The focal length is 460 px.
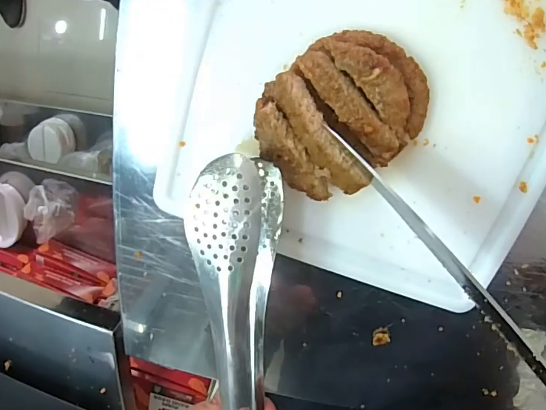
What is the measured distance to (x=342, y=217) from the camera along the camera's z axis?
296mm

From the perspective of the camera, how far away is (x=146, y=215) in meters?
0.338

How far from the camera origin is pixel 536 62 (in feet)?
0.748

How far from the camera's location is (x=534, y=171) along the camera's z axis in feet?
0.851

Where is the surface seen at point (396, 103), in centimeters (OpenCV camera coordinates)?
(6.6, -5.5, 23.5)

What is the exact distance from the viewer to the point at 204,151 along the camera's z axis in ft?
0.964

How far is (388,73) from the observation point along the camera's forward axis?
0.228 metres

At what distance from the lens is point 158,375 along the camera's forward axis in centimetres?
57.0

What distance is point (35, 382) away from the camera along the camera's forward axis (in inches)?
18.47

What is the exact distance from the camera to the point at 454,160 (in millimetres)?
265

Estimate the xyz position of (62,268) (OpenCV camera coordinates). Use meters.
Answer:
(-0.388, 0.114, 0.766)
